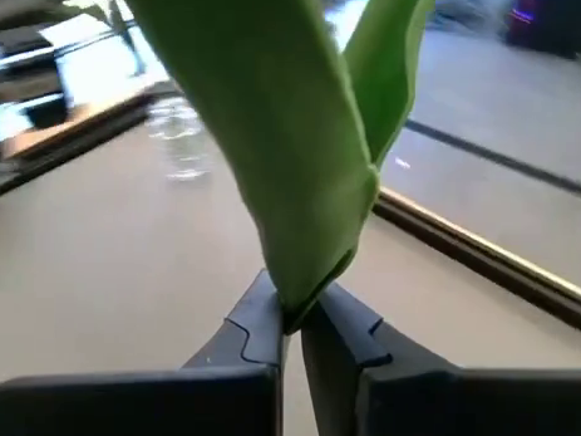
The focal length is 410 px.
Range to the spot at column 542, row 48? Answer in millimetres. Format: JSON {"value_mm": 2617}
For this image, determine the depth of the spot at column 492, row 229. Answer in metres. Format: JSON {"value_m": 1.61}
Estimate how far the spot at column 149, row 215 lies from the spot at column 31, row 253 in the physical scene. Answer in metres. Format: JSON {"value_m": 0.15}
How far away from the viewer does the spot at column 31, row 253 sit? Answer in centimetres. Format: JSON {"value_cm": 48}
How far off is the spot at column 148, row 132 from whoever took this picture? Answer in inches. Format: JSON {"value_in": 26}
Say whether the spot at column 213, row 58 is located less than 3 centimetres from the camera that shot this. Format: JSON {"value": false}
